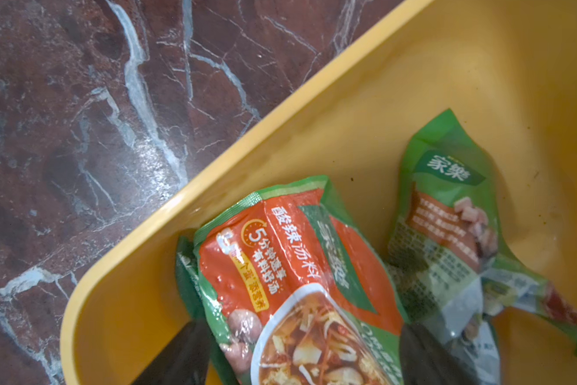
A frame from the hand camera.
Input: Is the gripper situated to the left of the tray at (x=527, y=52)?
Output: Yes.
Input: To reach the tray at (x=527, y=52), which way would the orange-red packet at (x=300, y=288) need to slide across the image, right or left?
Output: Right.
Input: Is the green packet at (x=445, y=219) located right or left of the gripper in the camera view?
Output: Right.
